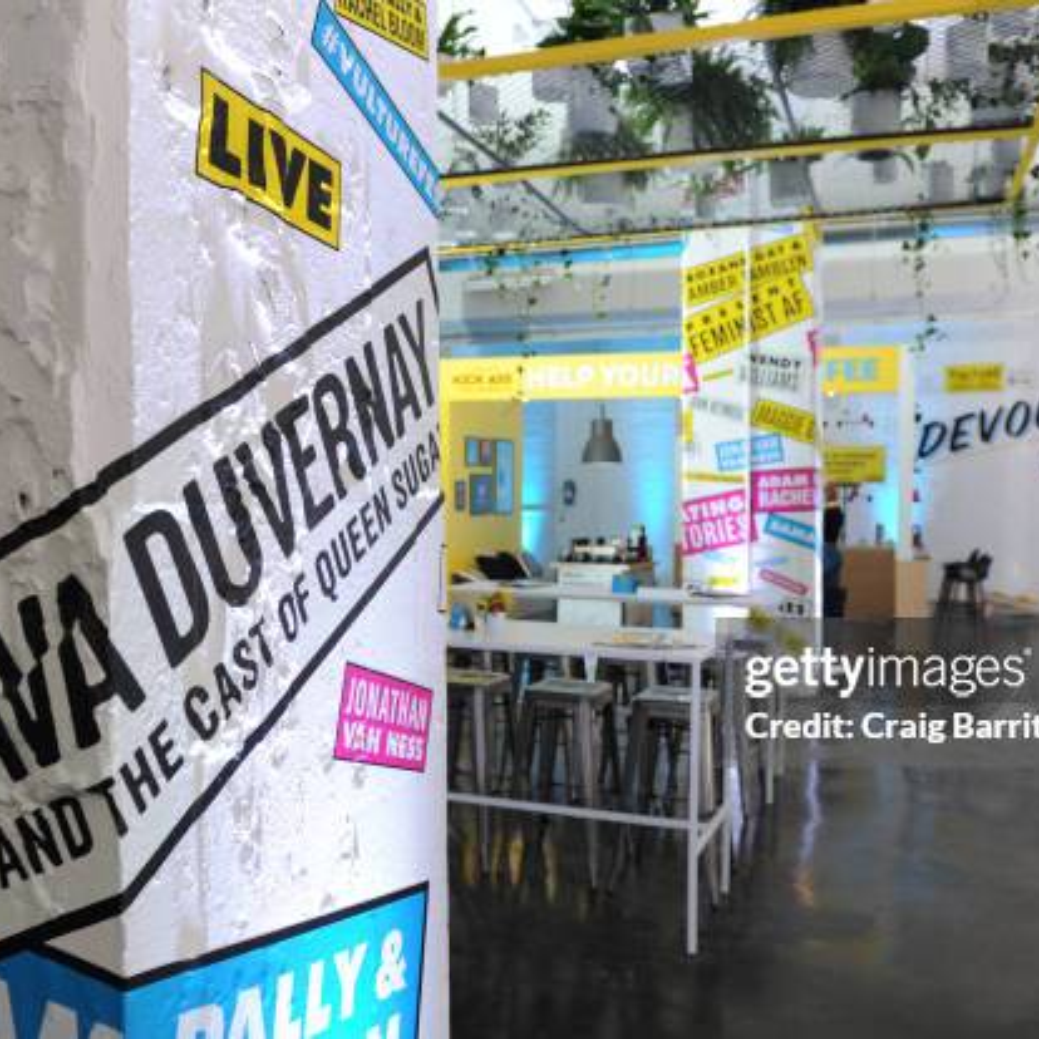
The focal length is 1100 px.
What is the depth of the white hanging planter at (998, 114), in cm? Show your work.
Edges: (971, 111), (1025, 111)
Physical span ≈ 19.1 cm
Apparent span = 1025 − 971 = 54 px
Distance from the camera = focal length × physical span ÷ apparent span = 1100 × 19.1 ÷ 54 = 389.1 cm
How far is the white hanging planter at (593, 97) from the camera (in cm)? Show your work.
Edges: (587, 68), (587, 134)
Physical span ≈ 23.8 cm
Apparent span = 134 − 68 = 66 px
Distance from the camera = focal length × physical span ÷ apparent span = 1100 × 23.8 ÷ 66 = 396.7 cm
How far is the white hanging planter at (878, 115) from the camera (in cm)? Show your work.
Edges: (849, 112), (902, 112)
Physical span ≈ 18.2 cm
Apparent span = 902 − 849 = 53 px
Distance from the camera = focal length × physical span ÷ apparent span = 1100 × 18.2 ÷ 53 = 377.7 cm
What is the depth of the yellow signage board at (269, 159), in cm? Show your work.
Edges: (201, 69), (338, 248)
Physical span ≈ 22.0 cm
Apparent span = √((338 − 201)² + (248 − 69)²) = 225 px
Distance from the camera = focal length × physical span ÷ apparent span = 1100 × 22.0 ÷ 225 = 107.6 cm
